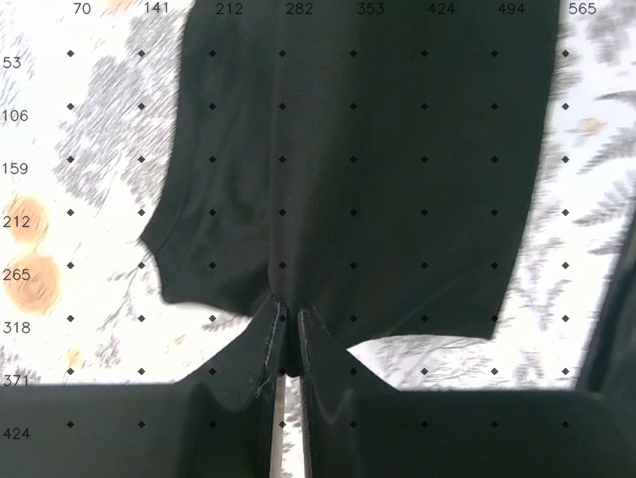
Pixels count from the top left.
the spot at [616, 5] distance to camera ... 268 millimetres
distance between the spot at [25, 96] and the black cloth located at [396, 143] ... 222 millimetres
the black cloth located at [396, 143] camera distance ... 248 millimetres
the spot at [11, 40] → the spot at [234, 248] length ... 184 millimetres
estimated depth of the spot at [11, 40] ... 265 millimetres
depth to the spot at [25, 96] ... 267 millimetres
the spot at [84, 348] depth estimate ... 275 millimetres
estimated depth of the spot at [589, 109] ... 271 millimetres
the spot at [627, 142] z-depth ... 272 millimetres
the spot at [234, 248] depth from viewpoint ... 270 millimetres
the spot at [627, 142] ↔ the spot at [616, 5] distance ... 77 millimetres
